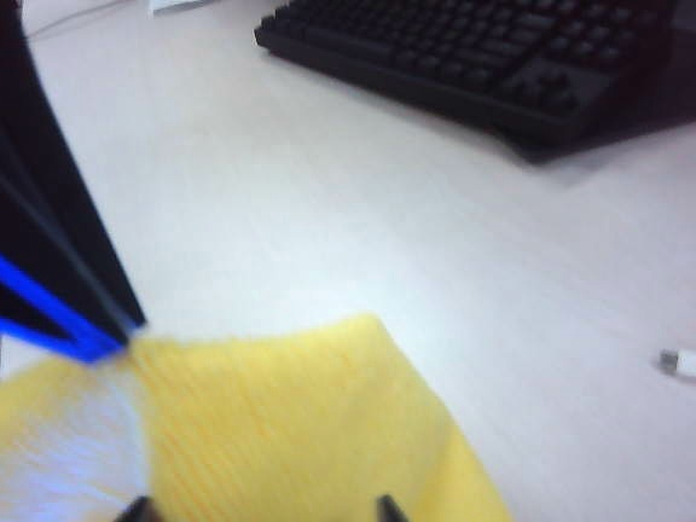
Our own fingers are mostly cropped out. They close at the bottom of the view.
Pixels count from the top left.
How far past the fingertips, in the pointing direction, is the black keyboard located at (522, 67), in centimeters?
38 cm

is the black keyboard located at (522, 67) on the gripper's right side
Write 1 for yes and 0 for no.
1

